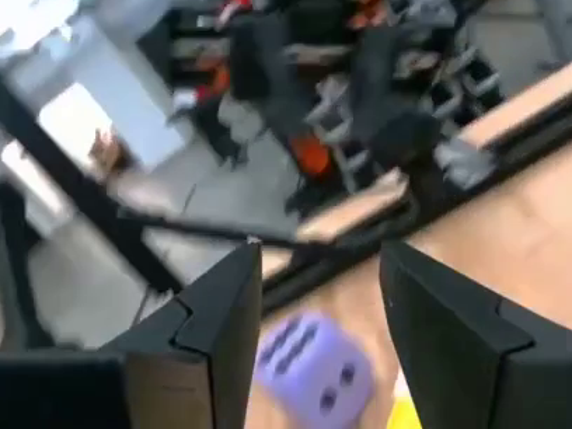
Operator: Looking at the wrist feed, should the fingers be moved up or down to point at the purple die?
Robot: down
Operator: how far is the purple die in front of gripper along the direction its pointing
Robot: 20.8 centimeters
